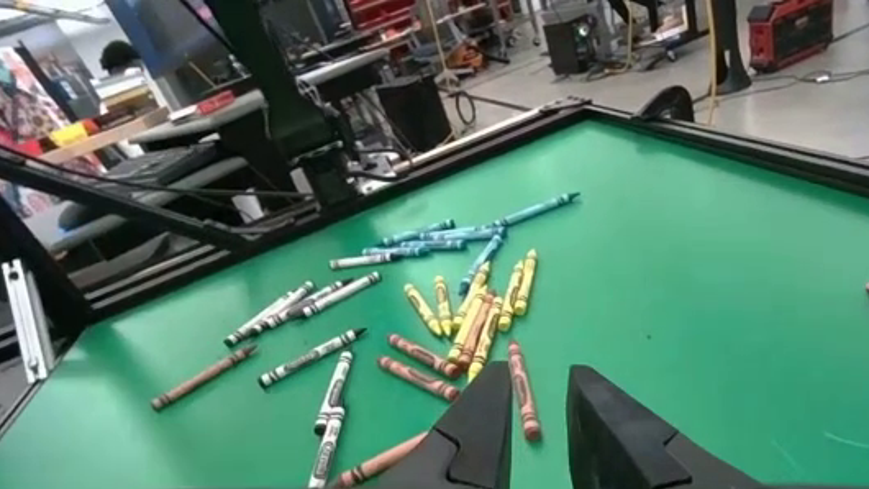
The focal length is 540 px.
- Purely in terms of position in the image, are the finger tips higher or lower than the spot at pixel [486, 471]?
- Higher
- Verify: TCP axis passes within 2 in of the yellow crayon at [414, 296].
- No
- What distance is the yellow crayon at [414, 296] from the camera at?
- Roughly 18.5 in
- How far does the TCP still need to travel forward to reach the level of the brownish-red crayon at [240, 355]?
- Roughly 13.1 in
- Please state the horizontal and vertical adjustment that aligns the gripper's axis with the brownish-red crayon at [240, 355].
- 9.2 in left; 6.1 in down
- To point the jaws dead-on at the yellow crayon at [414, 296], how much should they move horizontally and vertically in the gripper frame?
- 3.1 in left; 4.1 in down
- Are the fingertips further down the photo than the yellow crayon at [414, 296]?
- Yes
